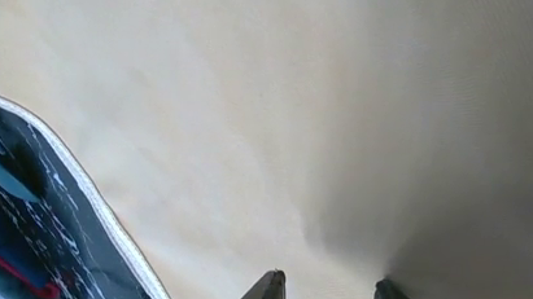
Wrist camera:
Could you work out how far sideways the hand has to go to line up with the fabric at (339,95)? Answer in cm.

0.4 cm right

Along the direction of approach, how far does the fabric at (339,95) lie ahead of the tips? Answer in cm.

About 1.6 cm

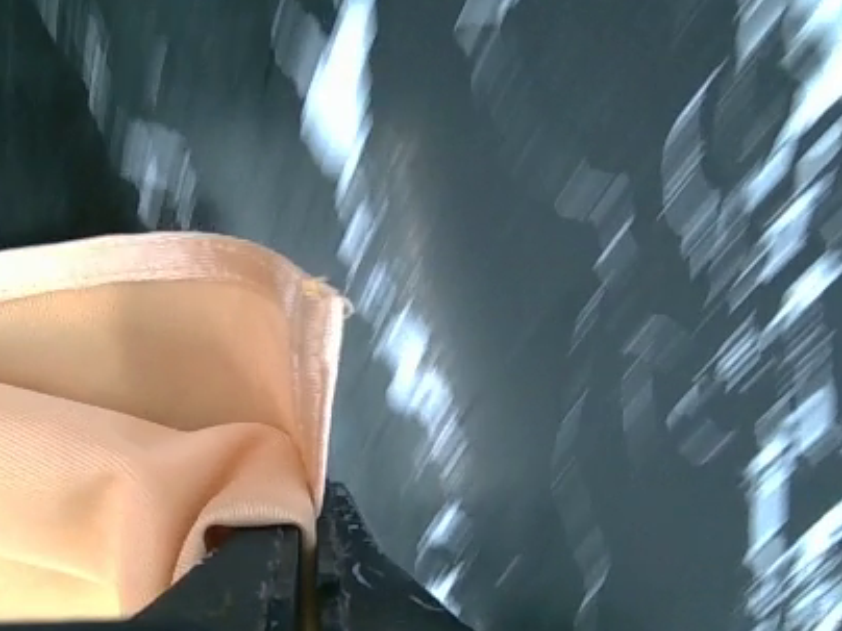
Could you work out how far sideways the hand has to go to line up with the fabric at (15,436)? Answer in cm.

5.1 cm left

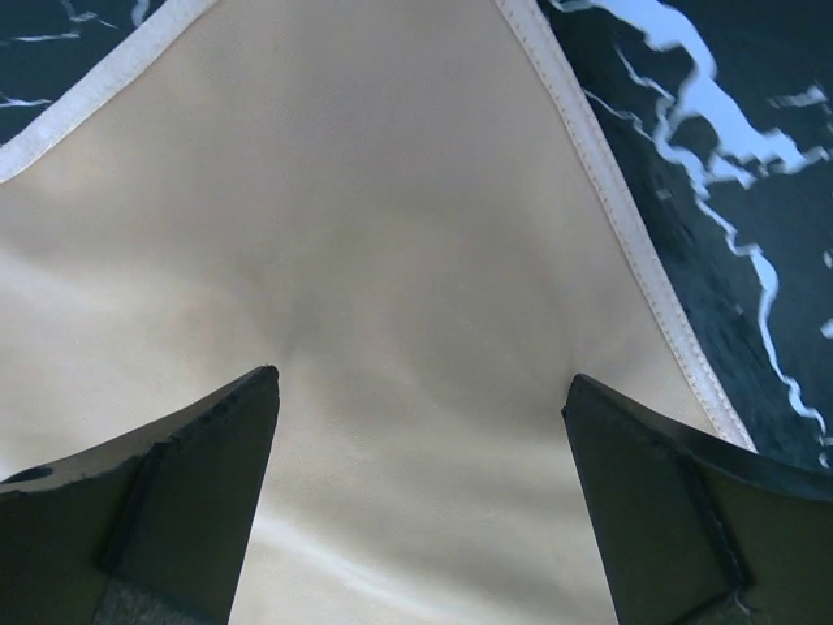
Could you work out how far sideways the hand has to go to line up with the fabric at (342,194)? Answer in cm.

2.0 cm left

